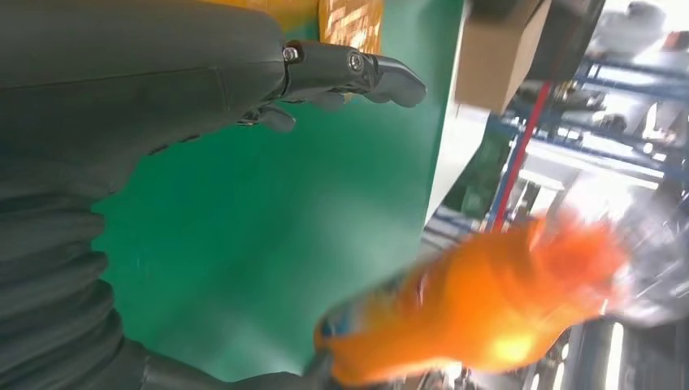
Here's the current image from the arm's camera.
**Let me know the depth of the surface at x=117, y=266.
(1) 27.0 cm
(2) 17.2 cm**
1

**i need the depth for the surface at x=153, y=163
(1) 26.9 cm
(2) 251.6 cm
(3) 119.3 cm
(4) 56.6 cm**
1

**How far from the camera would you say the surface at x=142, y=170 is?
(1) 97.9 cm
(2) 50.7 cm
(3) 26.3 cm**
3

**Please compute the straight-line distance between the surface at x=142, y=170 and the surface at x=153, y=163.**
1.0 cm

